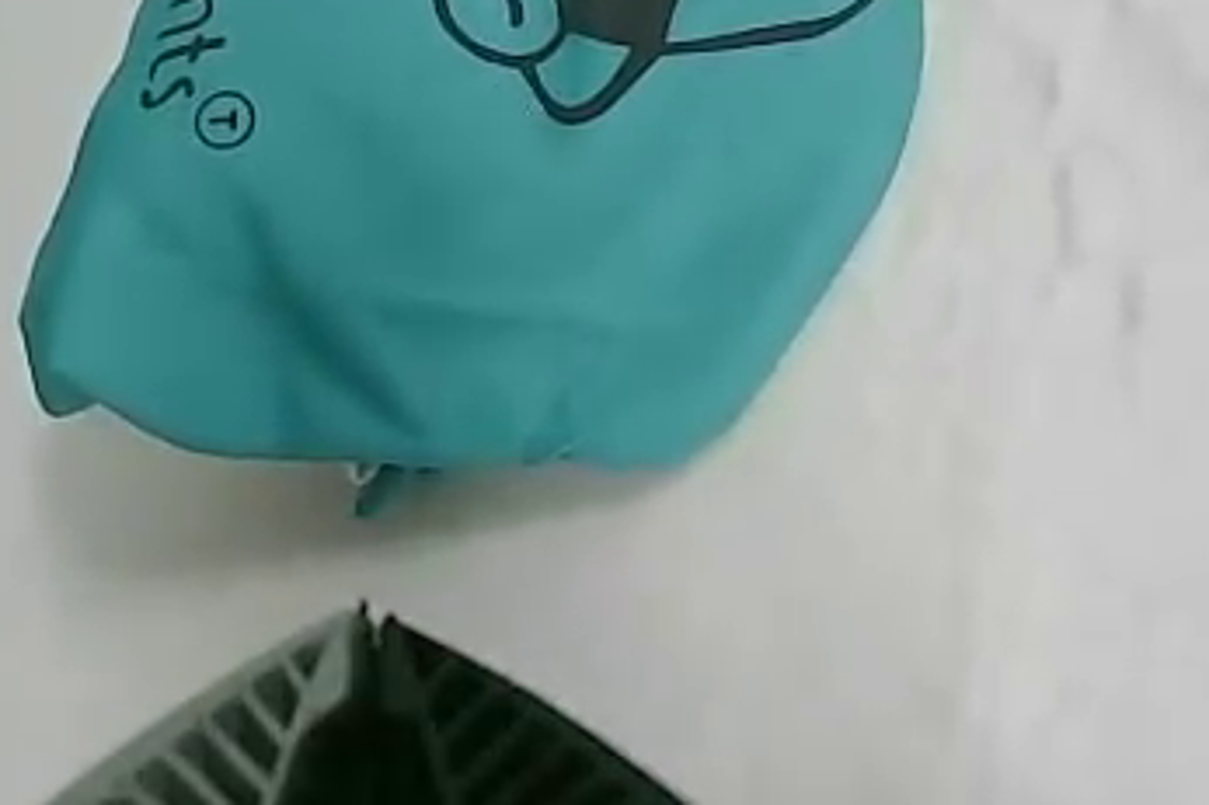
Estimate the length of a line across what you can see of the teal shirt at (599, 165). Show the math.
Physical size ~ 15.4 cm
Edge pixels: (144, 3), (849, 254)
Apparent size = sqrt((849 - 144)**2 + (254 - 3)**2) = 748 px
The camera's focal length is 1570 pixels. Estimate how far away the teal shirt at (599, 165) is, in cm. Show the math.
Distance = focal length * physical size / apparent size = 1570 * 15.4 / 748 = 32.3 cm
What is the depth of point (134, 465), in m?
0.384
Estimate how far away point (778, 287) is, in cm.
29.3
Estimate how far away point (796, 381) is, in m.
0.297
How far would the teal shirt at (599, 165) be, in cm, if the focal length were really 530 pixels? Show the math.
Distance = focal length * physical size / apparent size = 530 * 15.4 / 748 = 10.9 cm
